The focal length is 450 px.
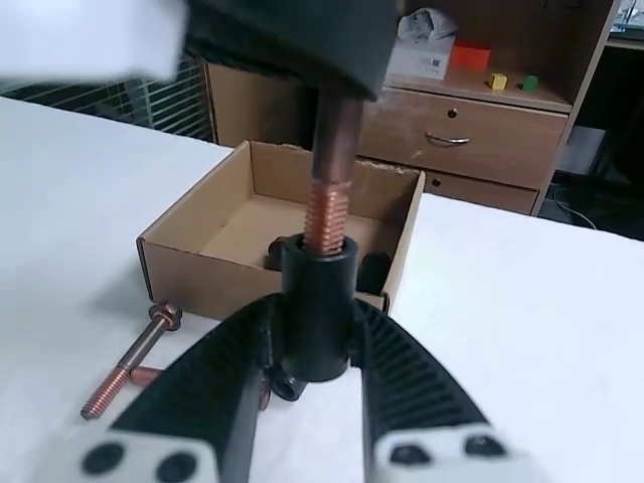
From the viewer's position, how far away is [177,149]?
1.562ft

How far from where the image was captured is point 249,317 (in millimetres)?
116

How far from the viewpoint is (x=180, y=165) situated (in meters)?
0.449

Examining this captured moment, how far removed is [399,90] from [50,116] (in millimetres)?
767

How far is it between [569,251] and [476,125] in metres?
0.764

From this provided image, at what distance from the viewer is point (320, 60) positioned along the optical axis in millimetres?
78

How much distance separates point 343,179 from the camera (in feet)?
0.351

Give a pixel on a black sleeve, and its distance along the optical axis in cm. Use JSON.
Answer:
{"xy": [320, 292], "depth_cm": 11.2}

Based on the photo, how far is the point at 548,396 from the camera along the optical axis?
254 mm

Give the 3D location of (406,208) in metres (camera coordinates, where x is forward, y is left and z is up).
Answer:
(0.371, -0.061, 0.027)

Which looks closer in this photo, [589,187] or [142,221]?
[142,221]

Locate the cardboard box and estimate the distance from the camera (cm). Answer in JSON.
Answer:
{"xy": [201, 277], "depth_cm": 26.7}

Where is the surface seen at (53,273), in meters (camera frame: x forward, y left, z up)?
(0.309, 0.188, -0.021)

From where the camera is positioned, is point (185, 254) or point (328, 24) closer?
point (328, 24)

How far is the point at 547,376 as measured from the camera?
0.265m

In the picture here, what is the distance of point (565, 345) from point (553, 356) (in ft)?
0.047

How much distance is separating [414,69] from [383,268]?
36.55 inches

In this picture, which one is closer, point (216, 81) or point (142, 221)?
point (142, 221)

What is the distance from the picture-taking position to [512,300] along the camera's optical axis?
1.042 feet
